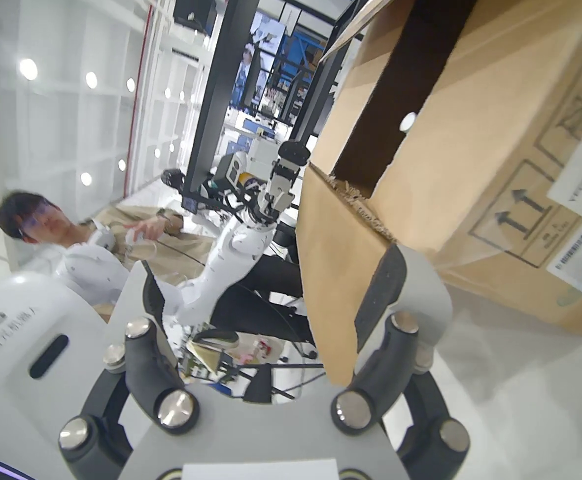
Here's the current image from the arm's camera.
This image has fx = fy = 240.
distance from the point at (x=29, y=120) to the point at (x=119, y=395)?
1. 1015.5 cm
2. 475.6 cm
2. 475.6 cm
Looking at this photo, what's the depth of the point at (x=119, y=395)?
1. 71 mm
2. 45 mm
1. 71 mm
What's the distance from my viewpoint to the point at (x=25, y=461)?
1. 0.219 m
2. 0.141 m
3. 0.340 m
1. 0.219 m
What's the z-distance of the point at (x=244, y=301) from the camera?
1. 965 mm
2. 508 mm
1. 965 mm
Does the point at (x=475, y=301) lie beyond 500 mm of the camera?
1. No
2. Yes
1. No
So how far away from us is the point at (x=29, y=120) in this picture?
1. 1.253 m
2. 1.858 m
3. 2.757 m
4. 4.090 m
3. 2.757 m
